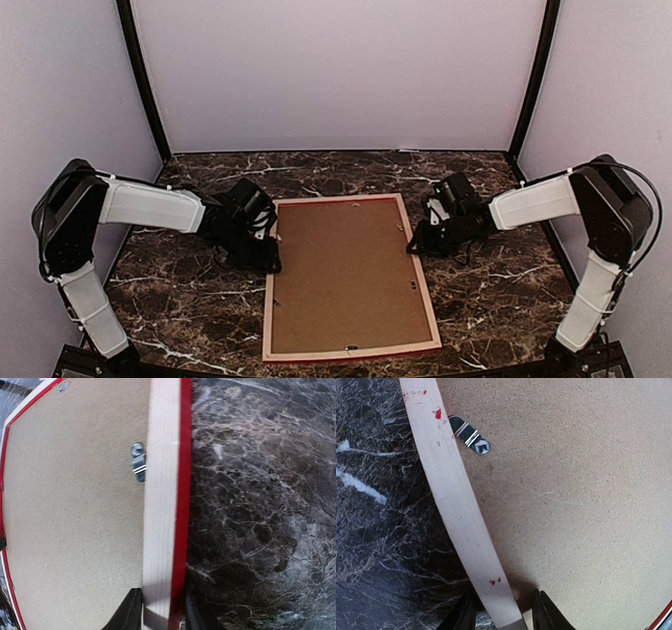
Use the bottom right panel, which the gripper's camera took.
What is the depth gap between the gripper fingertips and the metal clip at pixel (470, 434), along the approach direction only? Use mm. 26 millimetres
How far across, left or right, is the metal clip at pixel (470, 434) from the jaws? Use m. 0.017 metres left
